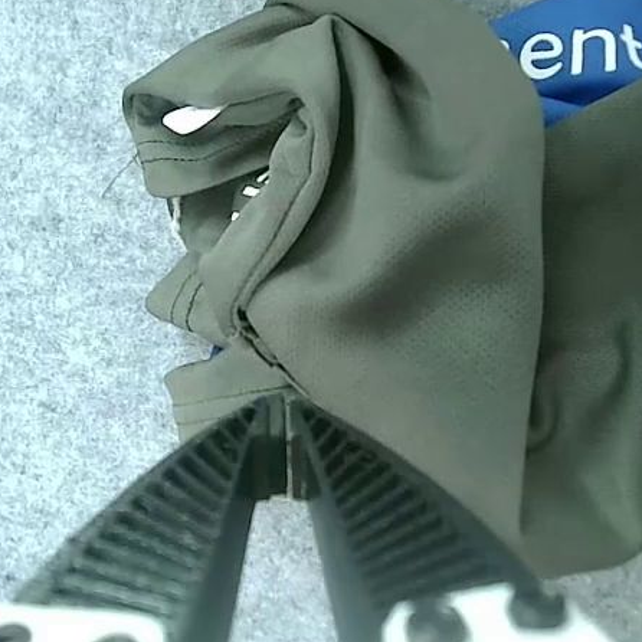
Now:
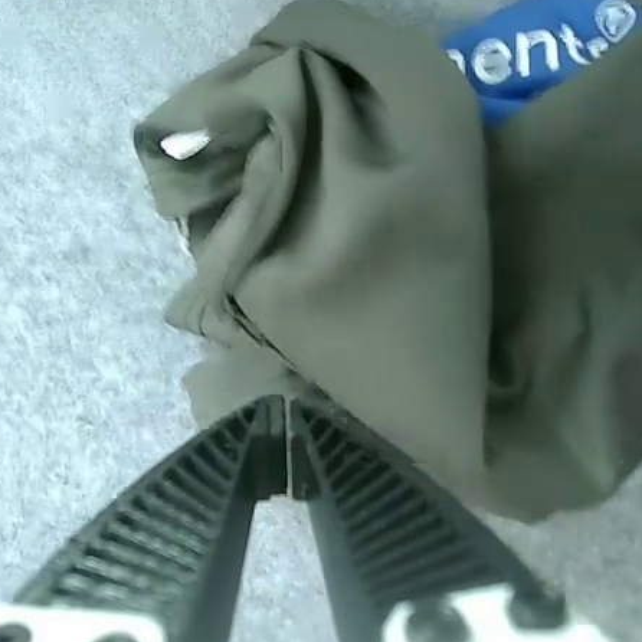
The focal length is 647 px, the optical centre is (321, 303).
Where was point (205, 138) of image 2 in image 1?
[214, 115]
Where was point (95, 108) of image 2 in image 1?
[73, 53]
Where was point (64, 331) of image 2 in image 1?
[26, 306]
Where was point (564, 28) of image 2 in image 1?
[625, 25]
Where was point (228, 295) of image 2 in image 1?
[239, 311]
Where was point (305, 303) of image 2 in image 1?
[327, 325]
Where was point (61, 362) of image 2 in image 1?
[22, 339]
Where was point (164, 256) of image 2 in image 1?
[146, 234]
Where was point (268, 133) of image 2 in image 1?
[294, 119]
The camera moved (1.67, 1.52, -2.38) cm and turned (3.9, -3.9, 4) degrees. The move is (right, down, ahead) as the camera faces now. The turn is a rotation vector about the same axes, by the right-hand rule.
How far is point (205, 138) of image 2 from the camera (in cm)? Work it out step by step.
Match in image 1: (214, 115)
Lens distortion: small
Without the rotation = (214, 115) rotated by (-3.9, 3.9, -4) degrees = (249, 170)
Shift in x = 249 - 205 = 44 px
Pixels from centre = 249 - 321 = -72 px
Depth = (focal length · move right - pixels from centre · move ahead) / shift = (647 · 1.67 - (-72) · (-2.38)) / 44 = (1080.49 - 171.36) / 44 = 909.13 / 44 = 20.7 cm
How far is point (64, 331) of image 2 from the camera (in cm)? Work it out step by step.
Match in image 1: (26, 306)
Lens distortion: small
Without the rotation = (26, 306) rotated by (-3.9, 3.9, -4) degrees = (79, 368)
Shift in y = 368 - 331 = 37 px
Pixels from centre = 368 - 303 = 65 px
Depth = (focal length · move down - pixels from centre · move ahead) / shift = (647 · 1.52 - 65 · (-2.38)) / 37 = (983.44 - (-154.7)) / 37 = 1138.14 / 37 = 30.8 cm
